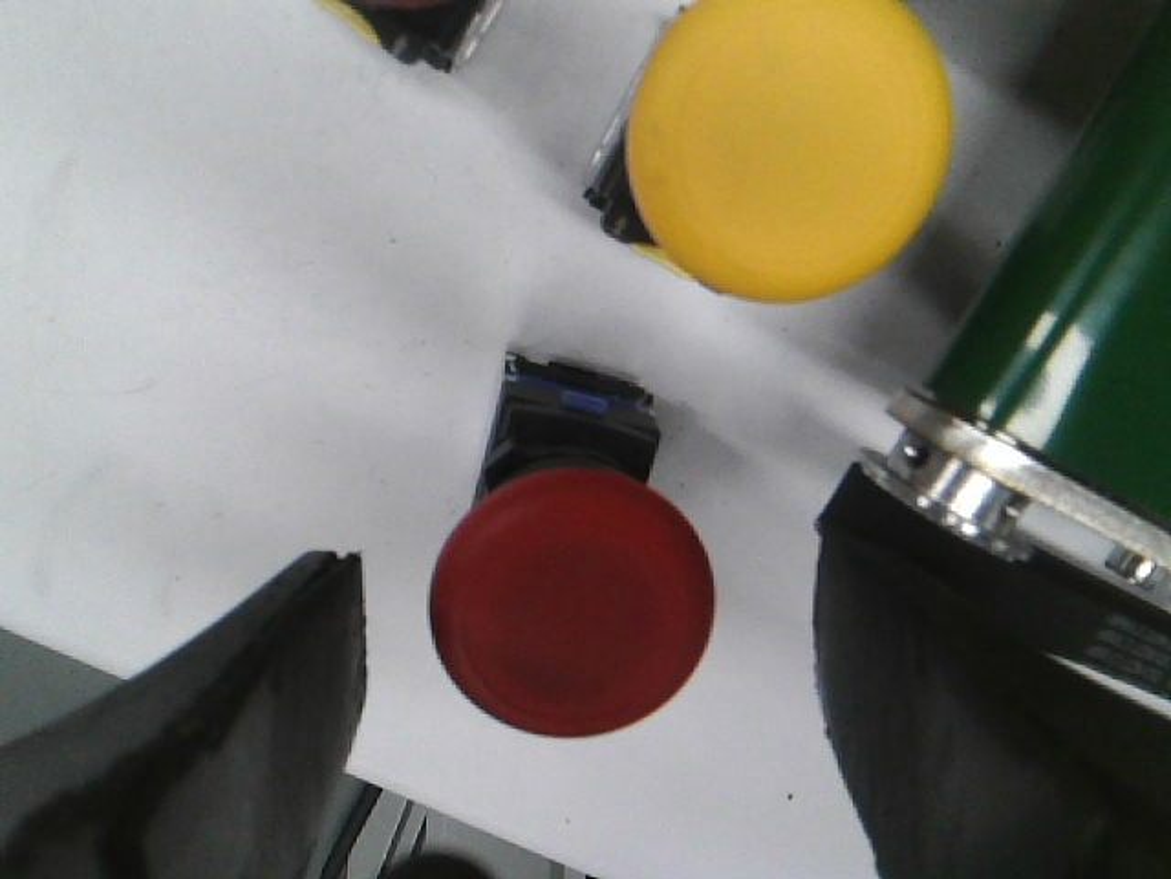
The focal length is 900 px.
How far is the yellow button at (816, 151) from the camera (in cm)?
10.7
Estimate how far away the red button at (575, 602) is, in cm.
11.9
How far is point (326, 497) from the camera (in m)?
0.192
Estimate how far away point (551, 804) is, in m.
0.216
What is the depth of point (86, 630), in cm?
19.6
